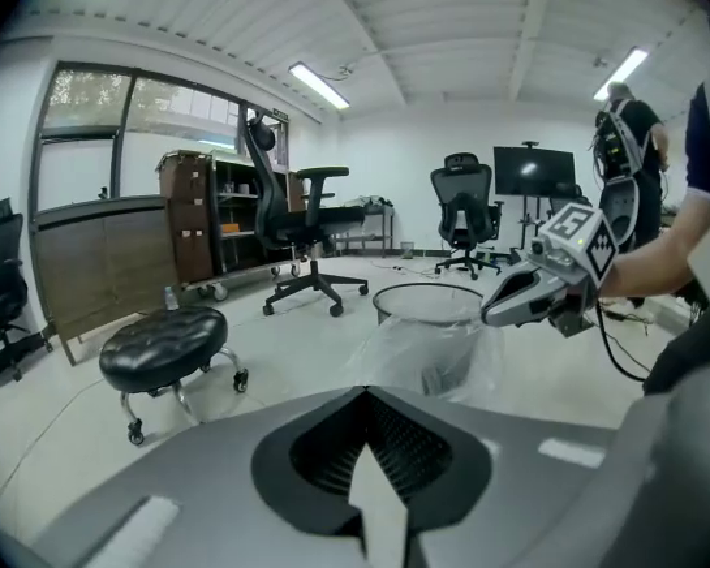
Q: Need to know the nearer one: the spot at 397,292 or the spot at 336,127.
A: the spot at 397,292
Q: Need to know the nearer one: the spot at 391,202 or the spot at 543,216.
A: the spot at 543,216
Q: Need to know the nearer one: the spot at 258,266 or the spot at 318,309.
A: the spot at 318,309
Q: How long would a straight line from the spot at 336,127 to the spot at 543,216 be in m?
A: 3.89m
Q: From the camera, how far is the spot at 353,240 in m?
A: 3.38m
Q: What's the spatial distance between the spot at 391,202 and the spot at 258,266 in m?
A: 2.53m
